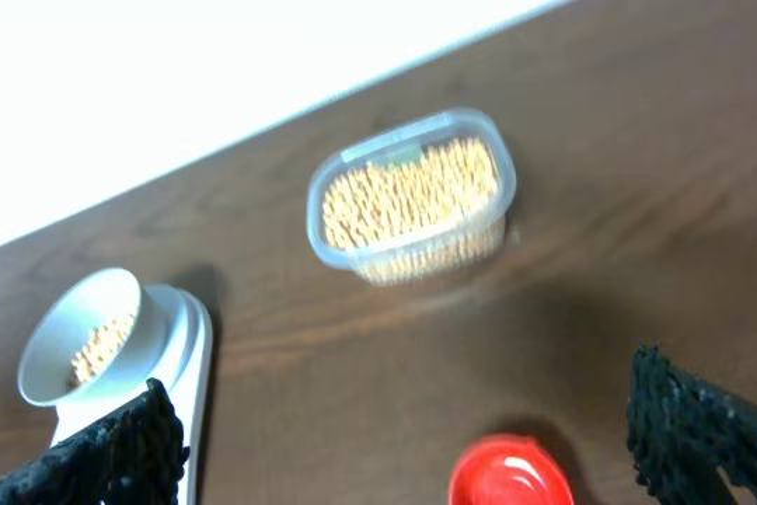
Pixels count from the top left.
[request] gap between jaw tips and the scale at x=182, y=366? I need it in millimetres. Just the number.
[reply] 345
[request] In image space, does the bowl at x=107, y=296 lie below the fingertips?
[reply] no
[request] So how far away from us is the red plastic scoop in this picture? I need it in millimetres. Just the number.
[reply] 253
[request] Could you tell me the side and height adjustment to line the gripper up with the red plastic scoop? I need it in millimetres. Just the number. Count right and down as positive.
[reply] [+66, +148]
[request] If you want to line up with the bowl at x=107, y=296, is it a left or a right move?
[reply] left
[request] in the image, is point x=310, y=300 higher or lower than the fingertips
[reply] higher
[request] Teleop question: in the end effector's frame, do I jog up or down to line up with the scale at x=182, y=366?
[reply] down
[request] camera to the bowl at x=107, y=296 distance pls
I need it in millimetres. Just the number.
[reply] 421
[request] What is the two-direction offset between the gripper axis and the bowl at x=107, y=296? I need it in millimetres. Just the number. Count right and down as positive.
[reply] [-264, +143]
